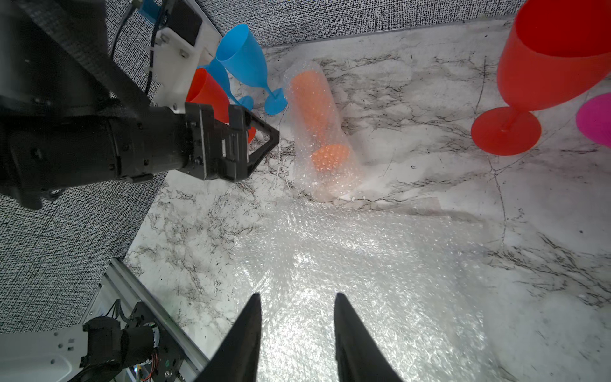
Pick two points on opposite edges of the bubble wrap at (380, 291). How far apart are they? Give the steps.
Actual size ≈ 38.2 cm
Edge pixels: (234, 291), (472, 292)
Size in the image = √((472 - 234)² + (292 - 291)²) = 238 px
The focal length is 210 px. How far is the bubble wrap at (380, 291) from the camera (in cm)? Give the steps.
Distance from the camera = focal length · actual size / size in the image = 210 · 38.2 / 238 = 33.7 cm
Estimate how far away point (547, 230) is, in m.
0.259
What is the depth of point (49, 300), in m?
0.560
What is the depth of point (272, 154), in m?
0.508
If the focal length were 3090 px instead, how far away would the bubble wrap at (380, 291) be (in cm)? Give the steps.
Distance from the camera = focal length · actual size / size in the image = 3090 · 38.2 / 238 = 496.0 cm
